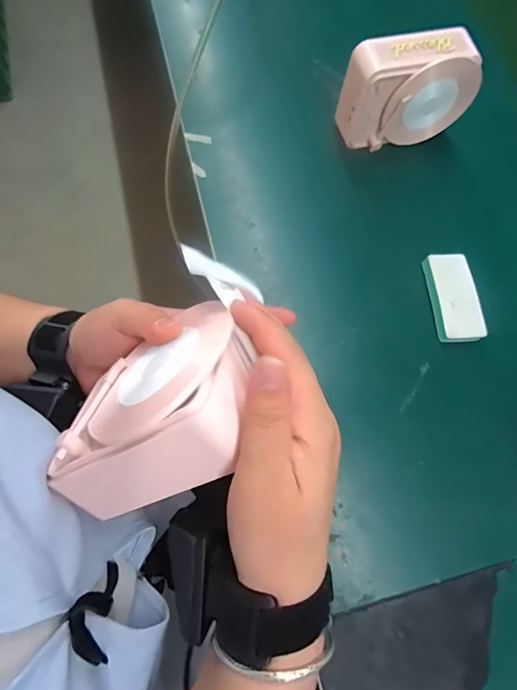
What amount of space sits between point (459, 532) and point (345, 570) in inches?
4.02

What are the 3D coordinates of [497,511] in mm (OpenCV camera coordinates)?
(206, 143, 353)

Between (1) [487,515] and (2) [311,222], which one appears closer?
(1) [487,515]

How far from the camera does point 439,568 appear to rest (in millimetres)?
330

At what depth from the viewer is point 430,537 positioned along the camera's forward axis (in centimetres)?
34.0

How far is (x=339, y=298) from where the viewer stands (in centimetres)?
41.5

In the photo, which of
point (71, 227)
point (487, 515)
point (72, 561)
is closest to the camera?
point (72, 561)

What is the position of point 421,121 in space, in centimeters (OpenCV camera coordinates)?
(17.9, -24.6, 45.3)

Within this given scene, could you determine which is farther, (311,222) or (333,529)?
(311,222)

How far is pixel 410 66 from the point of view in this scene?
393 millimetres

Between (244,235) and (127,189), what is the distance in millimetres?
1332

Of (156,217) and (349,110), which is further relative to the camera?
(156,217)

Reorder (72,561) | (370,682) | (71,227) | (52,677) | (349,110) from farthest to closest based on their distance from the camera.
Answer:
(71,227)
(349,110)
(370,682)
(72,561)
(52,677)

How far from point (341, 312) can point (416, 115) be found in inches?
9.30

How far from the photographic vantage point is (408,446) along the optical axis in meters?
0.363

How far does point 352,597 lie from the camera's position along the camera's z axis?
320 mm

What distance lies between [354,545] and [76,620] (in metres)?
0.211

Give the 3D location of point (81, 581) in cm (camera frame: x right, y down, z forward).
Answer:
(-9.9, 13.2, 23.0)

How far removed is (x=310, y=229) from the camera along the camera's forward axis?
1.444 ft

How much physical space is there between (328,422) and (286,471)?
0.038 metres

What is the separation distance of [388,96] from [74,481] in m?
0.441

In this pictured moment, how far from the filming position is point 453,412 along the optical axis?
37.8 centimetres

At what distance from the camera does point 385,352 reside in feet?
1.292
